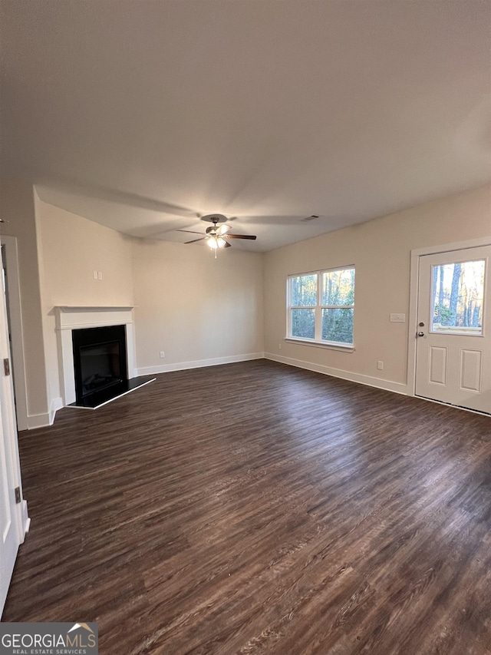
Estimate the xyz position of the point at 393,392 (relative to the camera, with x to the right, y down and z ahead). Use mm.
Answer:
(2281, 995, 4027)

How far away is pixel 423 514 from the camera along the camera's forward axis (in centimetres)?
170

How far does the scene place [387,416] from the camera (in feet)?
10.4

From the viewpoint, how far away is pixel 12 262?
110 inches

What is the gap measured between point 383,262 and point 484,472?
297cm

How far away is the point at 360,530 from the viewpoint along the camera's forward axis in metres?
1.58

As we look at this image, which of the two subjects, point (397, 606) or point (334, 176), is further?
point (334, 176)

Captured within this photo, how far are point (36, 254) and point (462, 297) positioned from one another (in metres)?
5.13

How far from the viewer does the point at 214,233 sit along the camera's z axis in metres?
3.86

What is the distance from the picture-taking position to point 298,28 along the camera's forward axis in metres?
1.29

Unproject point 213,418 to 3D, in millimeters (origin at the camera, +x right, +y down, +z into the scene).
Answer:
(-390, 1118, 3193)

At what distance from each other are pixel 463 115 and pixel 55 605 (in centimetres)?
381

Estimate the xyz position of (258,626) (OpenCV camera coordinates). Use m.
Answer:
(0.06, 1.26, 1.10)

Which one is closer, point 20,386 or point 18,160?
point 18,160

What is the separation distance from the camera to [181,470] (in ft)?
7.19

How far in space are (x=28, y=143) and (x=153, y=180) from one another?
1025mm

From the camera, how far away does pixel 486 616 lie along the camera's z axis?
114cm

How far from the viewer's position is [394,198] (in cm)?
340

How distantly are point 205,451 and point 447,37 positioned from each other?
3.24 metres

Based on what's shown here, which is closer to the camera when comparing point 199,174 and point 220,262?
point 199,174

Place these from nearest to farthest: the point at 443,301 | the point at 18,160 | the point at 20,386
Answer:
the point at 18,160, the point at 20,386, the point at 443,301

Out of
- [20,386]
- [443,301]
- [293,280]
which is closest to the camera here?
[20,386]

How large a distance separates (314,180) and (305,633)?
3.42 meters
